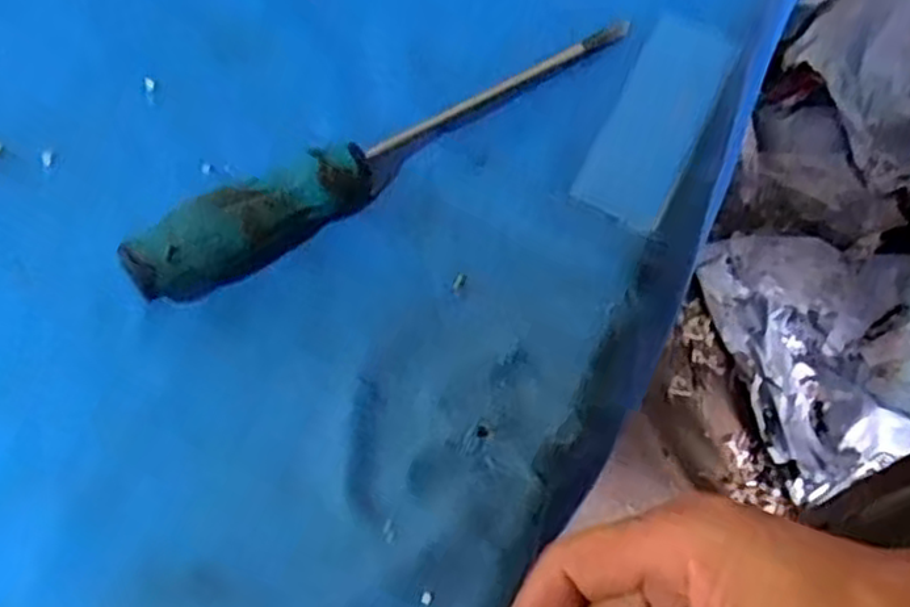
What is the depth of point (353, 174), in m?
0.351
